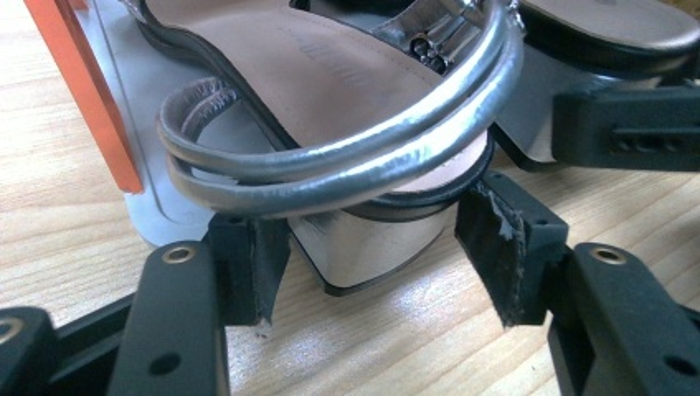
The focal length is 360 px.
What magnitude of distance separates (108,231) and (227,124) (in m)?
0.06

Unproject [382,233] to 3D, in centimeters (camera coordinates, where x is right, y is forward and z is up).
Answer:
(0.8, 7.9, -0.8)

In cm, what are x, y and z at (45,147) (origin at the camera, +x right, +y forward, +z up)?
(-12.1, 14.1, 2.0)

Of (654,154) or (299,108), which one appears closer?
(299,108)

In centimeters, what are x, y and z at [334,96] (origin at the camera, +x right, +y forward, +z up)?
(-0.3, 8.0, 2.3)

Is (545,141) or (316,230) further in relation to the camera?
(545,141)

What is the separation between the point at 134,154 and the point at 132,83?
0.04 meters

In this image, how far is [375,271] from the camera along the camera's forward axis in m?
0.10

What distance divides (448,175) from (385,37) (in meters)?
0.06

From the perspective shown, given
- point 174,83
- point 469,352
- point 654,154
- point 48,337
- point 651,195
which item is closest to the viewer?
point 48,337

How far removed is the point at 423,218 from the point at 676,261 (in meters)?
0.16

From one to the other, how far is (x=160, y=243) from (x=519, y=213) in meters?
0.11

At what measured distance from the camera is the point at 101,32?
6.41 inches

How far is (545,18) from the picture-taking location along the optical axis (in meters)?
0.11

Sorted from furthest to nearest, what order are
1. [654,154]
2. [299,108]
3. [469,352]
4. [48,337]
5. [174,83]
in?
[174,83] → [469,352] → [654,154] → [299,108] → [48,337]

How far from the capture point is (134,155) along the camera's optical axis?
134 mm

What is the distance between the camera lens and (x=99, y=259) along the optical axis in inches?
4.85

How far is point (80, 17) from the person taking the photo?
0.16m

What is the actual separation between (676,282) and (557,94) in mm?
110

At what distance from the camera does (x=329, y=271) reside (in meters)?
0.10

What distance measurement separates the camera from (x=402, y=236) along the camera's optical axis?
0.08m

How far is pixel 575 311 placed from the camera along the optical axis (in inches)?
2.59

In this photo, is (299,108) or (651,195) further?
(651,195)
